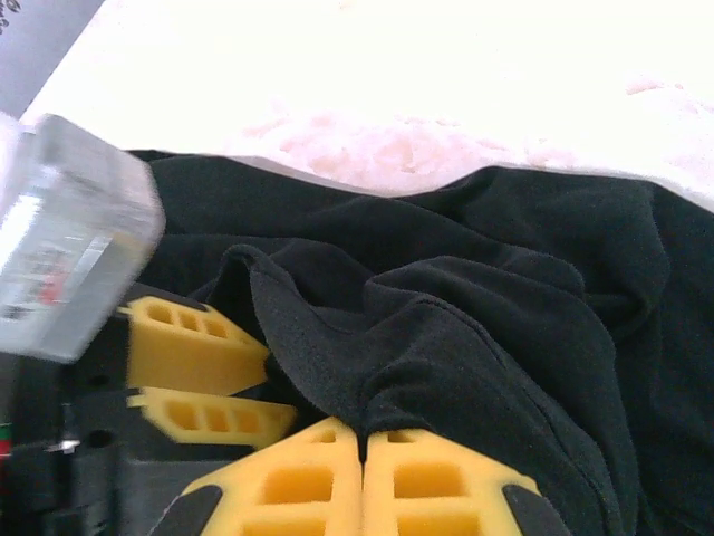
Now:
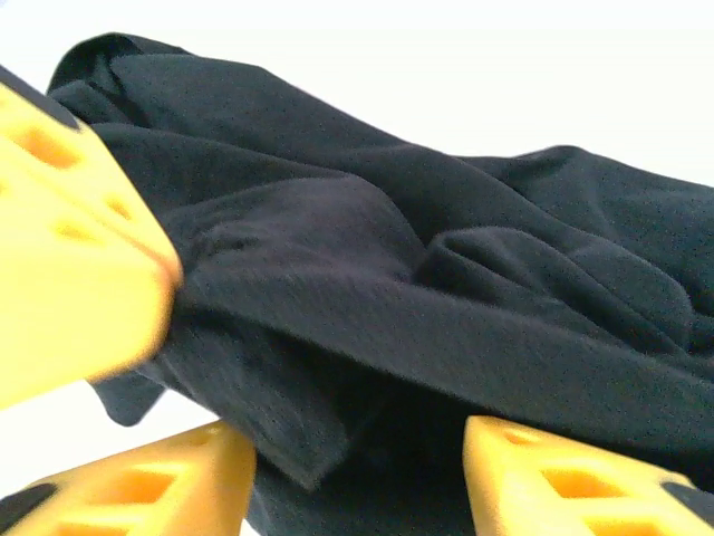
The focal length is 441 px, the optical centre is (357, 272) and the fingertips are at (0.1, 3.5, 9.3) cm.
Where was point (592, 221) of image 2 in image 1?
[517, 230]
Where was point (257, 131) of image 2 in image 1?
[232, 215]
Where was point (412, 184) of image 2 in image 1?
[366, 235]
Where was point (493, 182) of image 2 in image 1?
[432, 217]
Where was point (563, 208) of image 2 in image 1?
[492, 225]
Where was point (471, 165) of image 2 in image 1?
[411, 204]
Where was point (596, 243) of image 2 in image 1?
[519, 253]
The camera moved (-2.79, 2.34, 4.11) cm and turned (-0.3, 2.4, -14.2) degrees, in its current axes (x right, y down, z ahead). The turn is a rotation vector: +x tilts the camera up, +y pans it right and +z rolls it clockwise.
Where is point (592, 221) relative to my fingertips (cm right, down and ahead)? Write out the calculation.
Match in image 1: (517, 230)
Lens distortion: small
Without the rotation = (517, 230) rotated by (0.3, -2.4, 14.2) degrees = (502, 266)
Disparity in x = 502 - 592 = -90 px
Pixels from centre = 502 - 357 = 145 px
Depth = (focal length * move right - pixels from centre * move ahead) / disparity = (441 * (-2.79) - 145 * 4.11) / (-90) = (-1230.39 - 595.95) / (-90) = -1826.34 / (-90) = 20.3 cm
Right of the camera ~ 11.0 cm
Down from the camera ~ -2.4 cm
From the fingertips = (right, down, depth) - fingertips = (11.0, -2.4, 20.3) - (0.1, 3.5, 9.3) = (10.9, -5.9, 11.0) cm
Between the fingers? no
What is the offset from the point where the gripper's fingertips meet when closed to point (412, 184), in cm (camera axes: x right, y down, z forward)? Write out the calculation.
Match in image 1: (366, 235)
Lens distortion: small
Without the rotation = (366, 235) rotated by (0.3, -2.4, 14.2) degrees = (357, 234)
Disparity in x = 357 - 412 = -55 px
Pixels from centre = 357 - 357 = 0 px
Depth = (focal length * move right - pixels from centre * move ahead) / disparity = (441 * (-2.79) - 0 * 4.11) / (-55) = (-1230.39 - 0) / (-55) = -1230.39 / (-55) = 22.4 cm
Right of the camera = (x - centre x) * depth / focal length = (412 - 357) * 22.4 / 441 = 2.8 cm
Down from the camera = (y - centre y) * depth / focal length = (184 - 272) * 22.4 / 441 = -4.5 cm
From the fingertips = (right, down, depth) - fingertips = (2.8, -4.5, 22.4) - (0.1, 3.5, 9.3) = (2.7, -8.0, 13.1) cm
Between the fingers? no
